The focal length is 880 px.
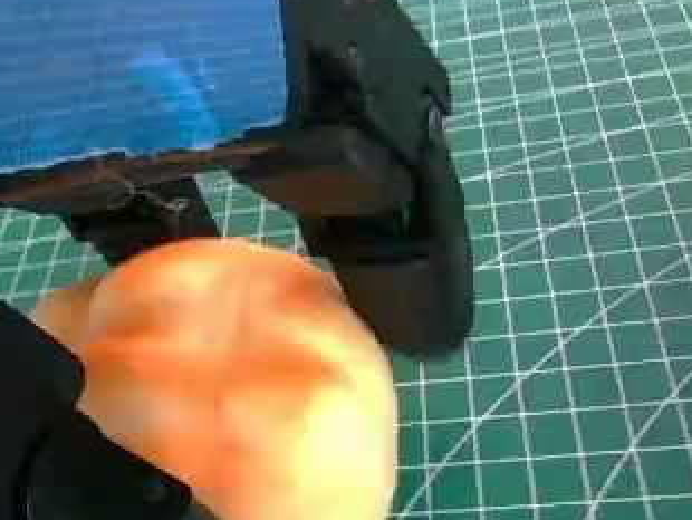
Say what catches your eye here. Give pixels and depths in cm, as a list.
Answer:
- roll (231, 429): 13.7 cm

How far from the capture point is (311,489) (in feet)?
0.455

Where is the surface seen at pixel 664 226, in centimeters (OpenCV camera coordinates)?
(7.0, -0.7, 19.9)

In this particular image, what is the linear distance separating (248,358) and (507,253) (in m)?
0.081

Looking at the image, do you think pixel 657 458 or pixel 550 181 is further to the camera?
pixel 550 181

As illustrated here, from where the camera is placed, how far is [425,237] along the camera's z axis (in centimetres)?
13.9

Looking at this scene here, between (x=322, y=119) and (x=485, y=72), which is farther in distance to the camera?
(x=485, y=72)

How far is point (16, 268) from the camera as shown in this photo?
235mm

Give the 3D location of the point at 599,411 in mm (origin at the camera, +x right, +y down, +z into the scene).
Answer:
(49, 29, 172)

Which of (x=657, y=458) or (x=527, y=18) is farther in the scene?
(x=527, y=18)

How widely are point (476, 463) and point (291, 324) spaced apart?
4.9 cm

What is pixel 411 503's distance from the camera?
166 millimetres

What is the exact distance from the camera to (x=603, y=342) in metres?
0.182

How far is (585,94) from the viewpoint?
0.762ft

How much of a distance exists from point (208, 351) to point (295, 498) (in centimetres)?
2.8

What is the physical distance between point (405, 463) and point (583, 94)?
114mm

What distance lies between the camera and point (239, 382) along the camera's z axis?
14.1 cm

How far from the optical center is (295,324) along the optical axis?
148mm
